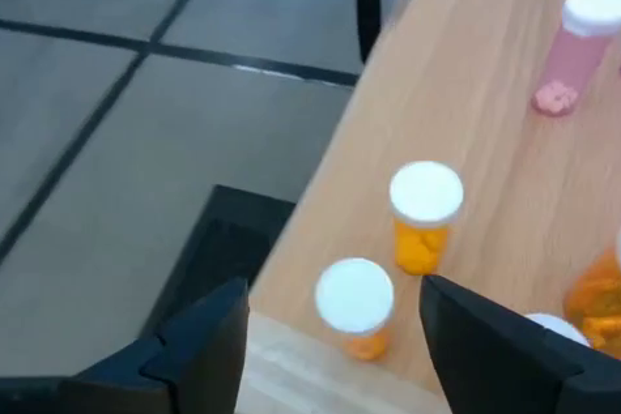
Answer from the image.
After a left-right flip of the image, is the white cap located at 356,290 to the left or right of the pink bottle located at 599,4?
right
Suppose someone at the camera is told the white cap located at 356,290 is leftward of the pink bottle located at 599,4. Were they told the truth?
yes
